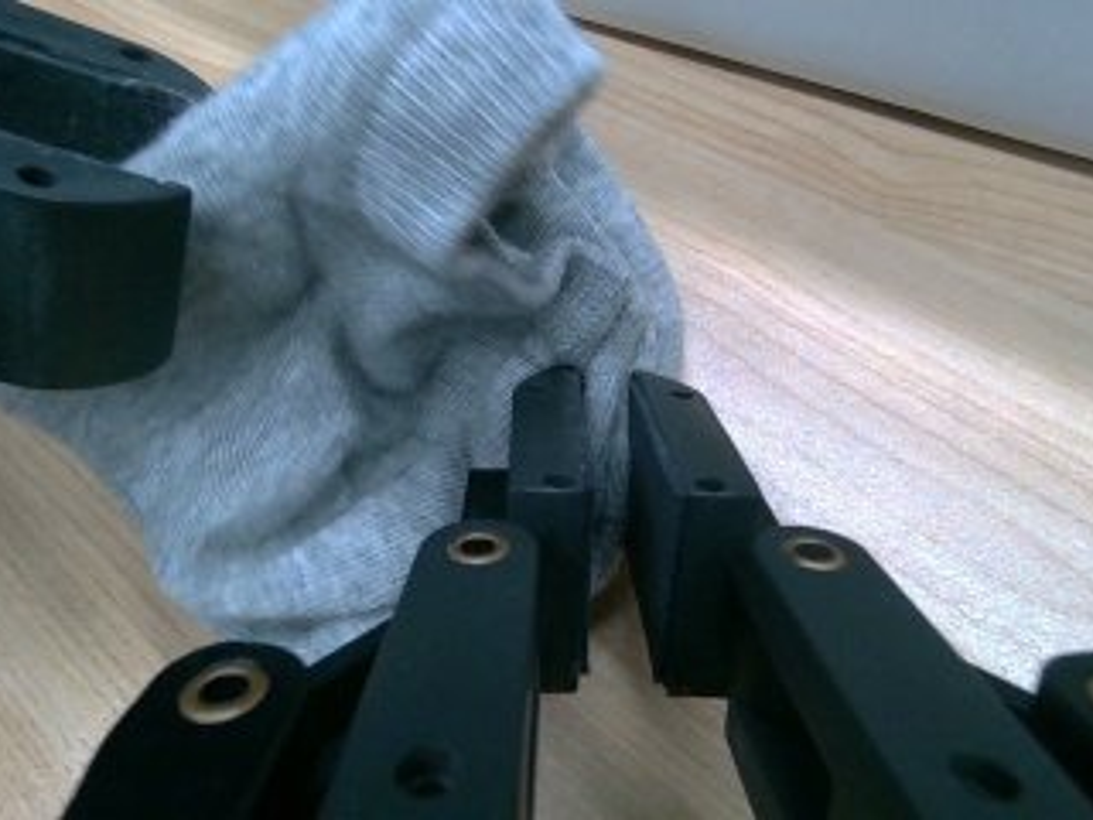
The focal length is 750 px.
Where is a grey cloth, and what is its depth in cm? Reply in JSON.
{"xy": [425, 264], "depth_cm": 8.0}
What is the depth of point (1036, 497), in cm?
10.5
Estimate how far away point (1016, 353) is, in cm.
11.7
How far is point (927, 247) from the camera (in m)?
0.13
